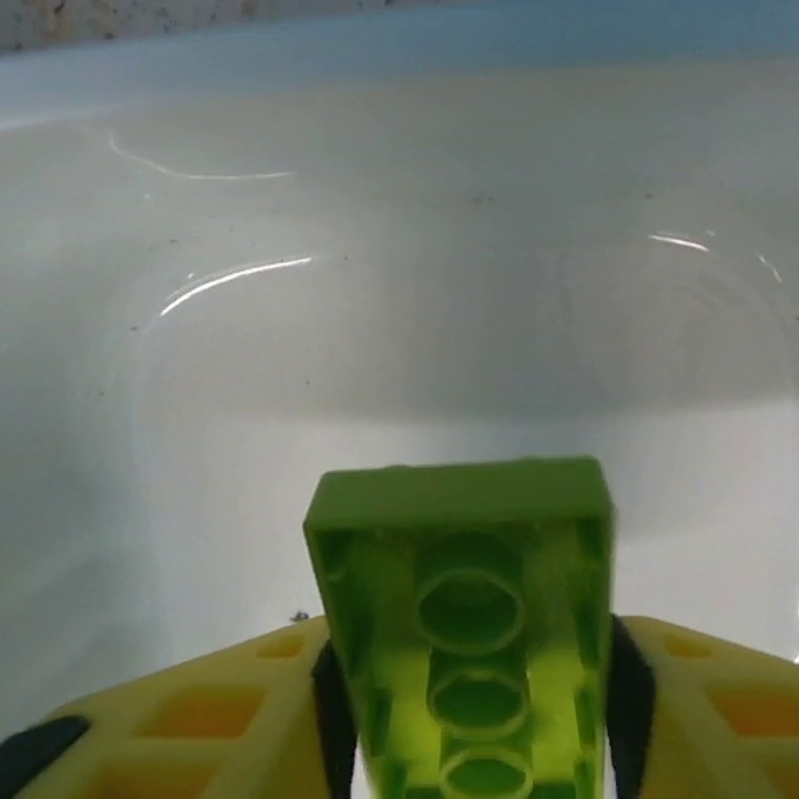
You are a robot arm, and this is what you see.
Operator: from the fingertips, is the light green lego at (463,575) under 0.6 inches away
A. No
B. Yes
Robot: A.
